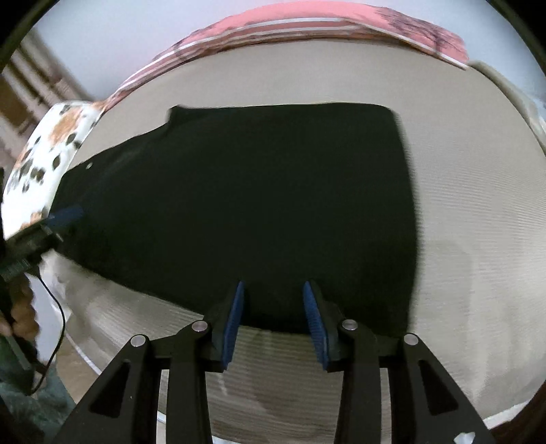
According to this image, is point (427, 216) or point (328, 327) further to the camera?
point (427, 216)

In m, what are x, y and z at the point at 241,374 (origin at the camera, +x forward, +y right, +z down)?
(0.119, -0.021, 0.098)

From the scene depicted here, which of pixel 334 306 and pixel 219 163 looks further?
pixel 219 163

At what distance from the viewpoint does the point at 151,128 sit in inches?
10.80

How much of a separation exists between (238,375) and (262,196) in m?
0.134

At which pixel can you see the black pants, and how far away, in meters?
[246, 204], 0.162 meters

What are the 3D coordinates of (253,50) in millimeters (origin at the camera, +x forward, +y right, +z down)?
(307, -37, -366)

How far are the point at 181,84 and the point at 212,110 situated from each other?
211mm

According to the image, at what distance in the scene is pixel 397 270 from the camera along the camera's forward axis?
0.116 m

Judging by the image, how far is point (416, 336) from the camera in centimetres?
6.2

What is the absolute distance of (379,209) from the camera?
0.446 ft

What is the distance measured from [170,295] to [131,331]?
2.51 inches

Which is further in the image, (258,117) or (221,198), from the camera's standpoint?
(258,117)

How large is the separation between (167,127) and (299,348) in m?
0.287

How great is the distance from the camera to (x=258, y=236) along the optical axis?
0.487ft

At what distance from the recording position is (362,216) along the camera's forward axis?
13.6 cm

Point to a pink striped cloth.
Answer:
[307,24]

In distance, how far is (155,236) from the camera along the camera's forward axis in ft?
0.563

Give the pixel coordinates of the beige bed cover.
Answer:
(478,212)

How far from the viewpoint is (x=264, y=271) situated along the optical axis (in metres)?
0.137
